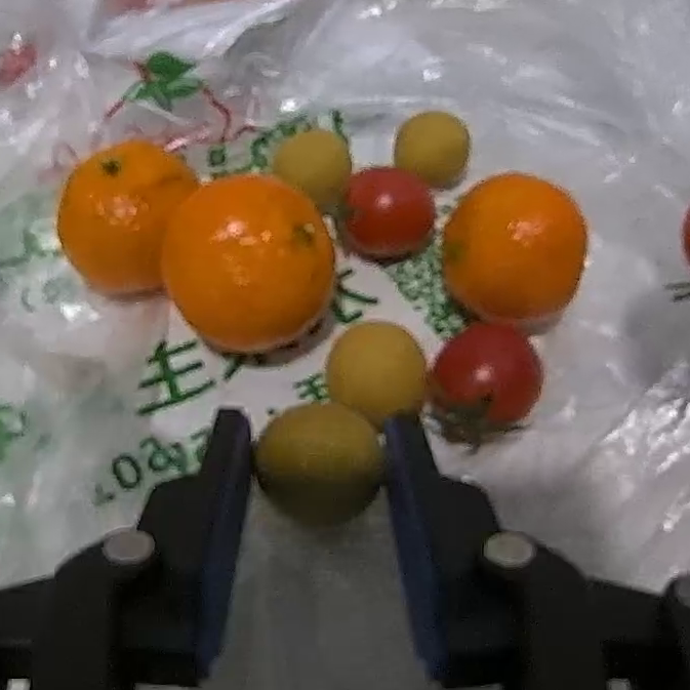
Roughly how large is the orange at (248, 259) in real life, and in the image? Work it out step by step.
Real size ~ 4.3 cm
Edges: (248, 175), (248, 353)
Size in pixels = 353 - 175 = 178 px
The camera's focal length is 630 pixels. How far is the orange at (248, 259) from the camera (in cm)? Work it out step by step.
Distance = focal length * real size / size in pixels = 630 * 4.3 / 178 = 15.2 cm
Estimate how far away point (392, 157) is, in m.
0.218
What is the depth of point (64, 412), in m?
0.157
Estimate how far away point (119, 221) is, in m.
0.162
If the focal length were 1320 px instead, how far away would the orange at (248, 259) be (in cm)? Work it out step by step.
Distance = focal length * real size / size in pixels = 1320 * 4.3 / 178 = 31.9 cm
